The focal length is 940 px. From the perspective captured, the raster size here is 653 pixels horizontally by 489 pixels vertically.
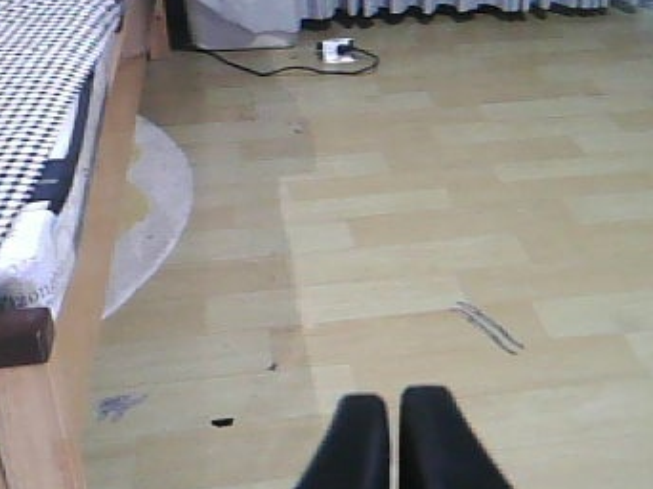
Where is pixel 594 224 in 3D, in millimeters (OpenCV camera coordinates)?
(525, -39, 1822)

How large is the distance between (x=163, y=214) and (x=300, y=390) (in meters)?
0.618

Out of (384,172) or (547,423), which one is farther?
(384,172)

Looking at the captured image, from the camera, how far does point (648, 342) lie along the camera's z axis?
58.30 inches

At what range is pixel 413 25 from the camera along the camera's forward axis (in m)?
2.900

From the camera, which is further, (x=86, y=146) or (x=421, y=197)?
(x=421, y=197)

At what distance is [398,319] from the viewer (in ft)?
5.172

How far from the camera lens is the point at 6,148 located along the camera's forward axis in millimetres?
1253

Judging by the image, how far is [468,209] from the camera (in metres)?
1.896

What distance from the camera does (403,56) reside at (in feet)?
8.758

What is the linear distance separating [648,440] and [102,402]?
846 mm

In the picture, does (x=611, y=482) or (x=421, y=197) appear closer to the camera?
(x=611, y=482)

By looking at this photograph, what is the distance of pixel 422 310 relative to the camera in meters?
1.590

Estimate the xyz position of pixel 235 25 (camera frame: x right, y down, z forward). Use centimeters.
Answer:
(-25.2, -61.4, 266.9)

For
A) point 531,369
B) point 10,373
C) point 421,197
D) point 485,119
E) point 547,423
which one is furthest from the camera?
point 485,119

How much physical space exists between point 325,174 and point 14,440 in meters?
1.132

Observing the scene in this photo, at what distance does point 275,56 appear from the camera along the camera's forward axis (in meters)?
2.677

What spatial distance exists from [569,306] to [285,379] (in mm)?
500

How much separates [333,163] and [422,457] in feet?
6.604

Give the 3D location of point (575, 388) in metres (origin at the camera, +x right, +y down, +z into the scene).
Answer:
(0.372, 0.215, 1.397)

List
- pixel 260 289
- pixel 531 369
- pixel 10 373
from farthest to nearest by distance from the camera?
pixel 260 289, pixel 531 369, pixel 10 373

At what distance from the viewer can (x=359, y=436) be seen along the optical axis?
0.112 m

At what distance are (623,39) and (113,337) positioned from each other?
1.860 meters
